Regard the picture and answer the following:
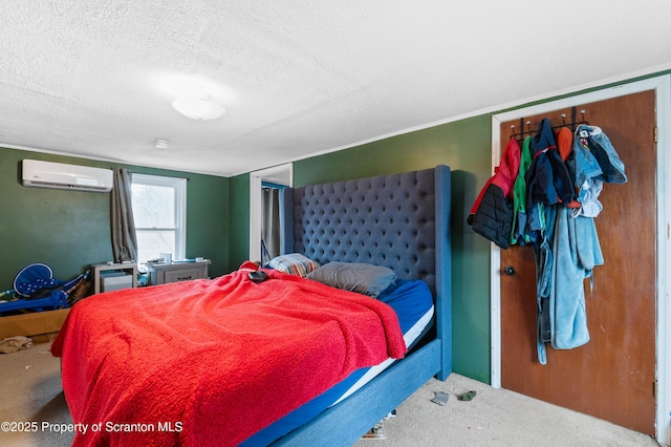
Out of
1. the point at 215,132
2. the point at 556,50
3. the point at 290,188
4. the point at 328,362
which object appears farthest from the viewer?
the point at 290,188

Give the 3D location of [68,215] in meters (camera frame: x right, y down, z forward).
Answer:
(-3.30, -0.10, 3.67)

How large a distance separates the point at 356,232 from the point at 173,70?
6.45 feet

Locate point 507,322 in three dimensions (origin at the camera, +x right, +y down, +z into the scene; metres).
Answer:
(1.31, 0.75, 2.25)

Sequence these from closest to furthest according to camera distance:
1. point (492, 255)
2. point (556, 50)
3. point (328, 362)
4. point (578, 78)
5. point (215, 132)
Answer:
point (328, 362), point (556, 50), point (578, 78), point (492, 255), point (215, 132)

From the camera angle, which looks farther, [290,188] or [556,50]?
[290,188]

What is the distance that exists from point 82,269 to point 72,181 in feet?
3.61

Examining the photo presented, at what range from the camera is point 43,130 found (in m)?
2.79

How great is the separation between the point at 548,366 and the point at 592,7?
212 centimetres

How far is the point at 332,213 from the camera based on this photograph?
3.20m

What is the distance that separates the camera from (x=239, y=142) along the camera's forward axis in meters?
3.24

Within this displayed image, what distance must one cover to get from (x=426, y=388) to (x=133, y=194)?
443cm

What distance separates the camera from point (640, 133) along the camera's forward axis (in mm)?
1789

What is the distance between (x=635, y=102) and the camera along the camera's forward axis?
1809mm

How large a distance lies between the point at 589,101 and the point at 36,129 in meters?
4.52

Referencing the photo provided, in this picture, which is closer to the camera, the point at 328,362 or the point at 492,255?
the point at 328,362

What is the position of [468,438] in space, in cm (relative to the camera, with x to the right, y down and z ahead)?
(77, 125, 173)

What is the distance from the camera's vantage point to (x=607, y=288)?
188 cm

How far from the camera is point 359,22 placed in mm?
1364

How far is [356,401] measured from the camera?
1.51 m

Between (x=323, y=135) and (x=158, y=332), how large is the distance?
2247 millimetres

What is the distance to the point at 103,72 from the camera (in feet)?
5.78

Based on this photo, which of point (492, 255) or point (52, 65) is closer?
point (52, 65)
